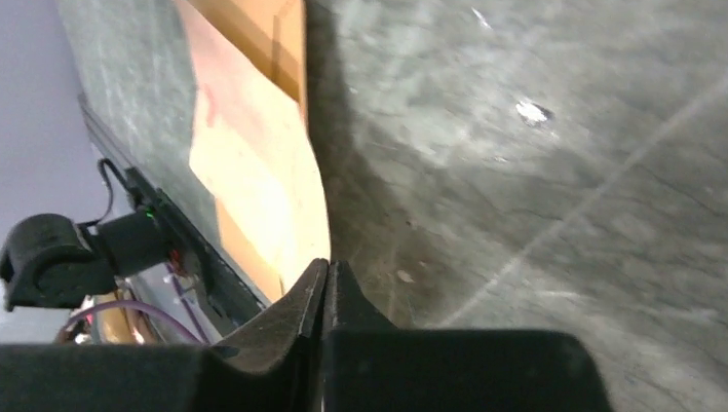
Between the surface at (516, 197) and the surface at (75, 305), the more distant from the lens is the surface at (75, 305).
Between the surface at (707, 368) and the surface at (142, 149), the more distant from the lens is the surface at (142, 149).
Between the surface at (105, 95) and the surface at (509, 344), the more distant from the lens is the surface at (105, 95).
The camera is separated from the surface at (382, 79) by 17 cm.
